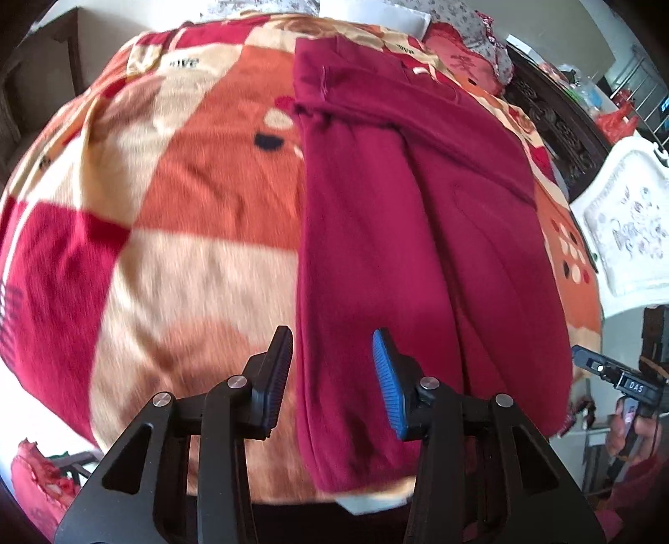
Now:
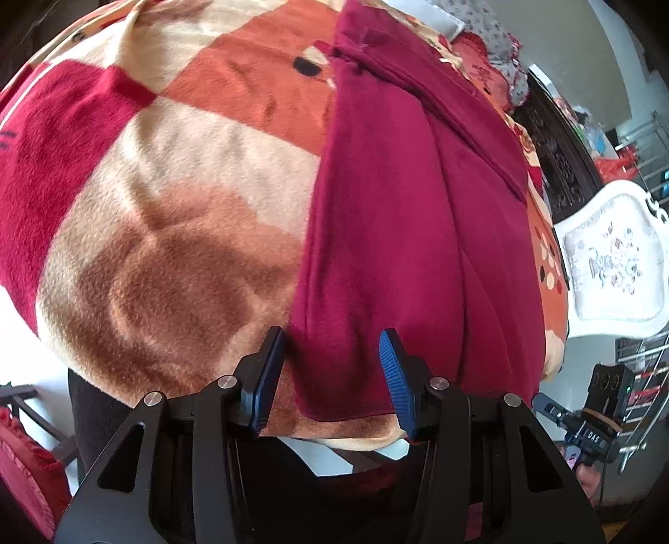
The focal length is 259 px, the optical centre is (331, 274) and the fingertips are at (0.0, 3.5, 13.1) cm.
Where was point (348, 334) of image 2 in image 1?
[348, 429]
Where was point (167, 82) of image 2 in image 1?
[137, 210]
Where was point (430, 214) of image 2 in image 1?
[421, 288]
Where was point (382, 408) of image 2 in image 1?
[391, 474]
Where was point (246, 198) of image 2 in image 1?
[236, 322]
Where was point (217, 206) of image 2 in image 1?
[212, 337]
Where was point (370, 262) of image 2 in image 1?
[362, 355]
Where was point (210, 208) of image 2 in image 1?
[206, 340]
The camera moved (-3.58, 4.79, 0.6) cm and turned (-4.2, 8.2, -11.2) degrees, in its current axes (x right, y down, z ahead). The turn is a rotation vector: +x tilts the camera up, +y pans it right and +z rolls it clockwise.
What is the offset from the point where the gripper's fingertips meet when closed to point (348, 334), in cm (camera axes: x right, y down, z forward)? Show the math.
Same point in image 1: (348, 429)
Lens distortion: too large to triangulate
Depth by eye ≈ 13.5 cm
Right of the camera = (x - centre x) * depth / focal length = (348 - 331) * 13.5 / 259 = 0.9 cm
Down from the camera = (y - centre y) * depth / focal length = (334 - 274) * 13.5 / 259 = 3.1 cm
Offset = (right, down, depth) - fingertips = (0.9, 3.1, 13.5) - (0.0, 3.5, 13.1) = (0.9, -0.4, 0.4) cm
Between the fingers? yes
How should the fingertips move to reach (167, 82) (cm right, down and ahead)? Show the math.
Same point in image 1: (137, 210)
Lens distortion: too large to triangulate
Depth by eye ≈ 12.0 cm
Right of the camera ≈ -11.9 cm
Down from the camera ≈ -13.9 cm
Offset = (right, down, depth) - fingertips = (-11.9, -13.9, 12.0) - (0.0, 3.5, 13.1) = (-11.9, -17.4, -1.1) cm
Between the fingers? no
